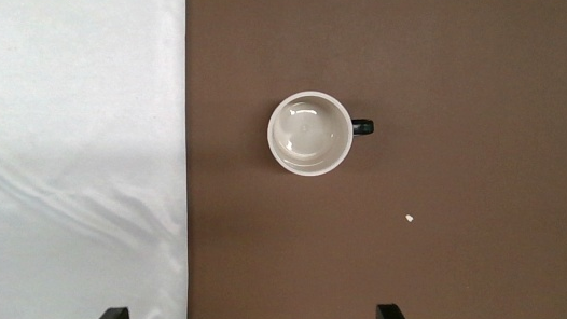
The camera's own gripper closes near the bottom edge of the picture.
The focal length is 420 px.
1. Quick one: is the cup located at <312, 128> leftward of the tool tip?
No.
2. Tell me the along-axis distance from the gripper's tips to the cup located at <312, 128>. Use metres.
Roughly 0.38 metres.
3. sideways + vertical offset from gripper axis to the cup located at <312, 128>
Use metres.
0.05 metres right and 0.06 metres up.
